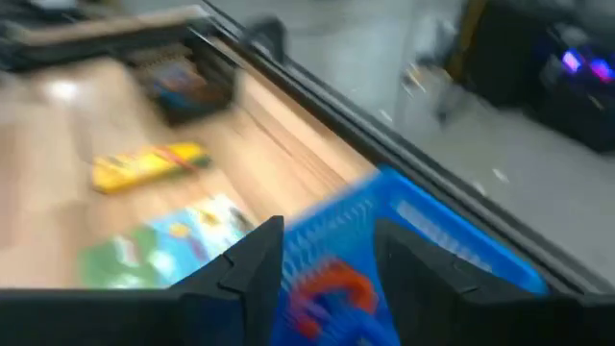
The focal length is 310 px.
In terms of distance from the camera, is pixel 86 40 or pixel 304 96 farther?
pixel 86 40

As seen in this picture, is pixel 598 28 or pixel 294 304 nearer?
pixel 294 304

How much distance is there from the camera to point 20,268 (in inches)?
8.90

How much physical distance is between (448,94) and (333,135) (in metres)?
2.07

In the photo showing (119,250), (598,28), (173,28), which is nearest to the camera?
(119,250)

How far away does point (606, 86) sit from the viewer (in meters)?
1.65

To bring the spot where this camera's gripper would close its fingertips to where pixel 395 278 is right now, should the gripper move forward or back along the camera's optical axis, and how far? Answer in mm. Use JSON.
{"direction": "back", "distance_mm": 23}

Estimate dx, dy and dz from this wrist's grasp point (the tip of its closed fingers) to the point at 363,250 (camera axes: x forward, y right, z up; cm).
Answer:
(12.9, 3.5, -4.0)

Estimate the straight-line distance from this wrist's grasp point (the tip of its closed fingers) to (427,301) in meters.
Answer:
0.04

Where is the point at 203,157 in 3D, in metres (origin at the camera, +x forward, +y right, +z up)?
(0.302, -0.098, 0.017)

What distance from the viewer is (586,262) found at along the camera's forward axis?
1184 millimetres

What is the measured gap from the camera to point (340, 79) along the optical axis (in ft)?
7.44

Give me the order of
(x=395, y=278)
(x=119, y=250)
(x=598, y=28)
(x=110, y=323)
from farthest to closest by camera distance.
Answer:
(x=598, y=28) > (x=119, y=250) > (x=395, y=278) > (x=110, y=323)

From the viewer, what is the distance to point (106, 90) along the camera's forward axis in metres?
0.42

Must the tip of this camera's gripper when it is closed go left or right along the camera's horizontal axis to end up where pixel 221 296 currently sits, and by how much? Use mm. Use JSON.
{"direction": "left", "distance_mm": 25}

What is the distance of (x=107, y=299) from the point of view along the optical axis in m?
0.03

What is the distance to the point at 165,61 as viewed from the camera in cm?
44.2

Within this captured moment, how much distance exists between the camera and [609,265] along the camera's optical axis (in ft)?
3.87

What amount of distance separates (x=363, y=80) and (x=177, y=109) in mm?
2112

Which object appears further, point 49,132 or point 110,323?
point 49,132

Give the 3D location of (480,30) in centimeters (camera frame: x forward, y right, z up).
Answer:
(194.5, 111.2, 90.9)

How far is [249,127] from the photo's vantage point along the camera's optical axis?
1.187 ft

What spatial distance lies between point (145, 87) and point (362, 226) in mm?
289

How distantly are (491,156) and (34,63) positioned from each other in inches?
72.34

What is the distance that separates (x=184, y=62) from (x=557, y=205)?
1.66 m

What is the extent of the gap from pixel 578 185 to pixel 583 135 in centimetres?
44.9

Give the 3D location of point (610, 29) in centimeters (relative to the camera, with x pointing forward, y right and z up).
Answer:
(159.7, 157.6, 74.7)
